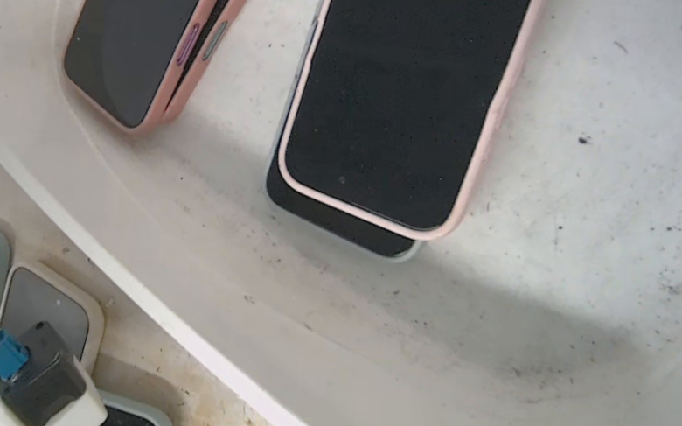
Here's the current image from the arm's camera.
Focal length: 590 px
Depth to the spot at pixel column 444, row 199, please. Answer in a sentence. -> From where the picture was taken, the spot at pixel column 444, row 199 is about 0.240 m away.
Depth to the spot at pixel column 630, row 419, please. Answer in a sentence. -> From where the picture was taken, the spot at pixel column 630, row 419 is about 0.222 m away.
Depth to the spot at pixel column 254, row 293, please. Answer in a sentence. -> From where the picture was taken, the spot at pixel column 254, row 293 is about 0.266 m away.
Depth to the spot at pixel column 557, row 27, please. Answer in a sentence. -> From where the picture was taken, the spot at pixel column 557, row 27 is about 0.236 m away.
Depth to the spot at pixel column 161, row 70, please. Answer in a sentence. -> From where the picture was taken, the spot at pixel column 161, row 70 is about 0.277 m away.
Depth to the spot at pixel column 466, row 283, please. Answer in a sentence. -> From where the picture was taken, the spot at pixel column 466, row 283 is about 0.252 m away.
